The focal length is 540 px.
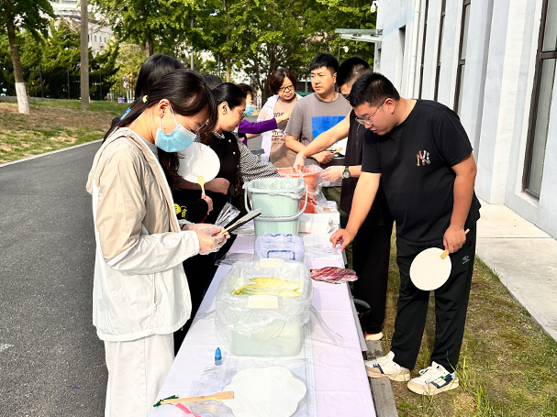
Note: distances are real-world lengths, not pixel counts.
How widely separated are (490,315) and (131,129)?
11.0ft

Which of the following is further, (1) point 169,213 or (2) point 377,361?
(2) point 377,361

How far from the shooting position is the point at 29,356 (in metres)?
3.88

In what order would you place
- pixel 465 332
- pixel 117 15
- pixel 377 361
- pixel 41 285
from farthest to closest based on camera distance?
pixel 117 15 → pixel 41 285 → pixel 465 332 → pixel 377 361

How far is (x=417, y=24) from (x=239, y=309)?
47.5 ft

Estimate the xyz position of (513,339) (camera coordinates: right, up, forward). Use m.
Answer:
(1.69, -0.95, 3.88)

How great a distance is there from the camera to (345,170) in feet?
12.5

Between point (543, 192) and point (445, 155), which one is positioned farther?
point (543, 192)

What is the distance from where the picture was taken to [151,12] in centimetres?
2408

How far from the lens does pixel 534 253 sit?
18.2 ft

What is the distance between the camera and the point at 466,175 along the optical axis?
2.73m

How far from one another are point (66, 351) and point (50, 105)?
24.3m

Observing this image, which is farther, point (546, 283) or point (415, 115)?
point (546, 283)

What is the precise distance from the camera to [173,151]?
230 cm

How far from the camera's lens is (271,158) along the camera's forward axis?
19.1ft

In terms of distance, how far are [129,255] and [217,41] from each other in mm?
35292

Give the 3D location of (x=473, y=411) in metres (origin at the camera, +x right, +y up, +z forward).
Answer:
(1.09, -1.13, 3.01)

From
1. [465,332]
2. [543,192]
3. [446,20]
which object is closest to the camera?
[465,332]

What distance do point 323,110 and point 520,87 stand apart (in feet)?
13.1

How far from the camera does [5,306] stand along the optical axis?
4.68 meters

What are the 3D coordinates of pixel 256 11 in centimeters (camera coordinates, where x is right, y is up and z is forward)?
(-138, 1238, 3413)

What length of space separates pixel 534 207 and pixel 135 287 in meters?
5.93

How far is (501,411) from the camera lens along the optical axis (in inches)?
119
